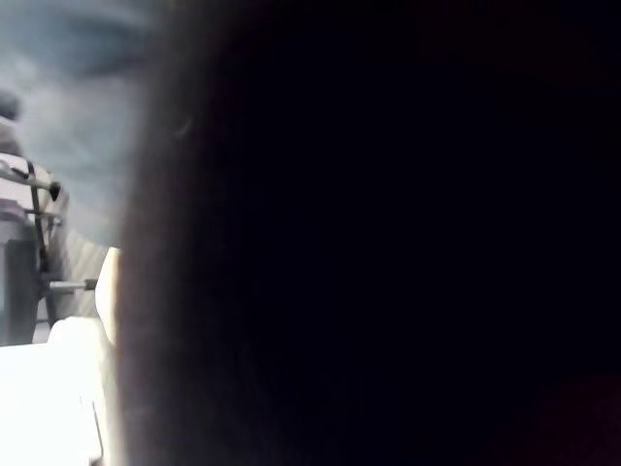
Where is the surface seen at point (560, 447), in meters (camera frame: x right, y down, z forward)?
(0.057, 0.044, 0.063)

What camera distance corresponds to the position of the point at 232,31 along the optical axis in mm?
52

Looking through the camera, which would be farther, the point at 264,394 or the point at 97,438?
the point at 97,438

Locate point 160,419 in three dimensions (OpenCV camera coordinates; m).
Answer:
(-0.023, 0.028, 0.047)

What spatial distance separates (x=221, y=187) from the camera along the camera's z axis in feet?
0.194

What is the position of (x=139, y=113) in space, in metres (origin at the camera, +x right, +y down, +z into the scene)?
(-0.029, -0.024, 0.052)

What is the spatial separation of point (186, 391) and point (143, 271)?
2.2 centimetres

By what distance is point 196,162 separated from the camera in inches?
2.18

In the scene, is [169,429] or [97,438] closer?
[169,429]

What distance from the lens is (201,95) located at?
0.172ft

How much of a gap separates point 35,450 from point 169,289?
775 mm

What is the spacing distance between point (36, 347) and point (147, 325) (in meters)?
0.839

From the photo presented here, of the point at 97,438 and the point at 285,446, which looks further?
the point at 97,438

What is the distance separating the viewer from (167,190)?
0.175 ft

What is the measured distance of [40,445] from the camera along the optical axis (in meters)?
0.540

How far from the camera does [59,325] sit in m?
0.695

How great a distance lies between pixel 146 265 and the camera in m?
0.052

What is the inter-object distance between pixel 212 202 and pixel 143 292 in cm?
2.1

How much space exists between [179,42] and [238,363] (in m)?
0.063

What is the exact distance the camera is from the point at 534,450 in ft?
0.211
